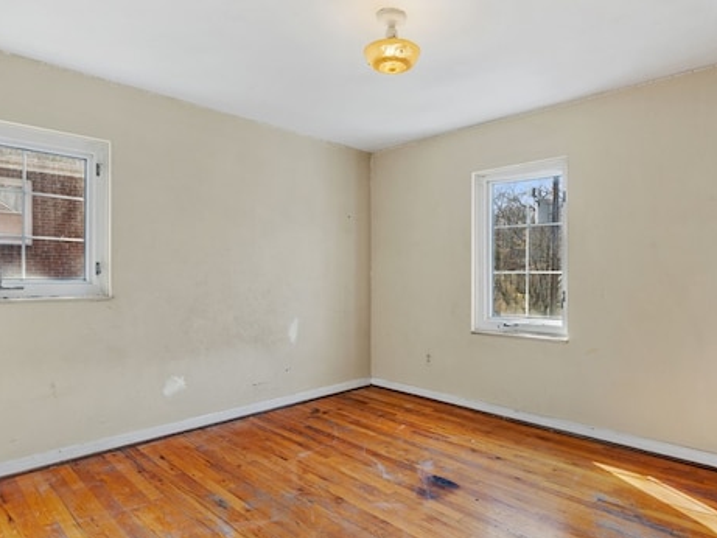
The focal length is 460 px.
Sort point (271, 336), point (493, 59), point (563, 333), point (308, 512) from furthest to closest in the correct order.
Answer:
point (271, 336)
point (563, 333)
point (493, 59)
point (308, 512)

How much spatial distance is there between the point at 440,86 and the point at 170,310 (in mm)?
2512

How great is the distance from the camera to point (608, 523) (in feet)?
6.58

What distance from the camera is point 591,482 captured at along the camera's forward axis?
2.41 metres

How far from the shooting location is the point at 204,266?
12.1ft

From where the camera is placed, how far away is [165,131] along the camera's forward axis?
138 inches

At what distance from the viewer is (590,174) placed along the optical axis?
3.17m

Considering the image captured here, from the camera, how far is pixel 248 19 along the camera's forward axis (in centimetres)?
241

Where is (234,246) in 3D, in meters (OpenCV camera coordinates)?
(-0.99, -0.18, 3.85)

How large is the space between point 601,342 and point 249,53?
9.70ft

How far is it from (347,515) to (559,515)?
1033mm

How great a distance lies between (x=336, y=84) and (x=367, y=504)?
261 centimetres

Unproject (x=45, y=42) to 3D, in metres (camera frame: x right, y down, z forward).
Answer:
(-1.72, -1.25, 2.79)

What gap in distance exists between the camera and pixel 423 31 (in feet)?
7.96

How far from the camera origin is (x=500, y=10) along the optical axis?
2.19 metres

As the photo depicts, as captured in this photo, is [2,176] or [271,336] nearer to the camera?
[2,176]

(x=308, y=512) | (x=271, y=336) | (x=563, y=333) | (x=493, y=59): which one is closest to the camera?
(x=308, y=512)

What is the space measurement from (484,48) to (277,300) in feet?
8.55

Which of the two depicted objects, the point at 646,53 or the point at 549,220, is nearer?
the point at 646,53

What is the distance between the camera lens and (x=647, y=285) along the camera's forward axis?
2.86 m

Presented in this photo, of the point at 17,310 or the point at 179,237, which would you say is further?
the point at 179,237

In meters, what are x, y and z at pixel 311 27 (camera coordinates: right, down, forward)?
(-0.23, -1.26, 2.46)

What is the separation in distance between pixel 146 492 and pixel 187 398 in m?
1.04
